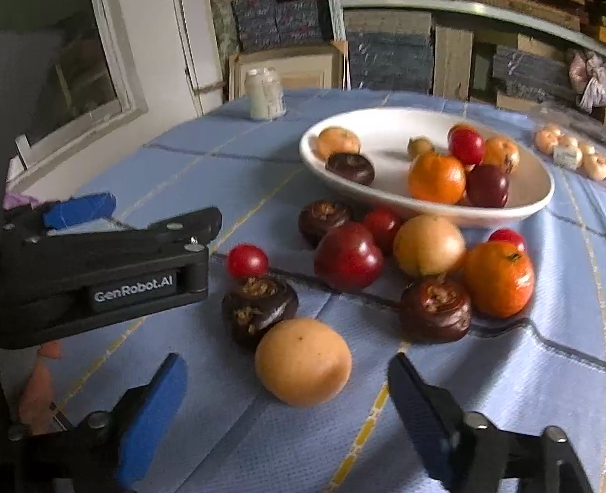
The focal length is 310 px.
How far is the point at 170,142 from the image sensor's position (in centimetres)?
47.2

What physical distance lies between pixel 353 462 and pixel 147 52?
5.301 feet

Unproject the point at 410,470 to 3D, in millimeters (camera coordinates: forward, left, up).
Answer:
(103, -49, -95)

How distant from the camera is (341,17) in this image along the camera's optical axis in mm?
1140

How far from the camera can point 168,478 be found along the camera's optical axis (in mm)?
106

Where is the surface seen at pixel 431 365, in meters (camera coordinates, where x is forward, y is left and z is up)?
(0.144, -0.068, -0.061)

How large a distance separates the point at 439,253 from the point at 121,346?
20.8 cm

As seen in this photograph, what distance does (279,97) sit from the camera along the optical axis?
0.498 metres

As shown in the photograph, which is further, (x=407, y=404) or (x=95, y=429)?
(x=407, y=404)

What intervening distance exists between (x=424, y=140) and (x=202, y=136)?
1.156 feet

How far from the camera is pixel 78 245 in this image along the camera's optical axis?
3.39 inches

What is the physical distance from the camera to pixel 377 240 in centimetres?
20.0

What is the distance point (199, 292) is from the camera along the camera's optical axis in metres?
0.113

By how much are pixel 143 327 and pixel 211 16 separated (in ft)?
5.722

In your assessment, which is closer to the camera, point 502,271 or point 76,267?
point 76,267

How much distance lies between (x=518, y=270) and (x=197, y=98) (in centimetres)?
166.2

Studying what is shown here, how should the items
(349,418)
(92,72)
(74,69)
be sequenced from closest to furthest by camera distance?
(349,418) < (74,69) < (92,72)

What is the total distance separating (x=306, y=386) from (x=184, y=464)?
0.073 meters

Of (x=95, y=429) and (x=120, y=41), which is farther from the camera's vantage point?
(x=120, y=41)

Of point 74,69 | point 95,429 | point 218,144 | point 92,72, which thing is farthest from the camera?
point 92,72

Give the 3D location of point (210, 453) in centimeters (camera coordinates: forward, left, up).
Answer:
(11.8, 4.3, -9.7)

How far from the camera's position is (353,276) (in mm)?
171

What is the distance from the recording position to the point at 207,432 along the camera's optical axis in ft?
0.414
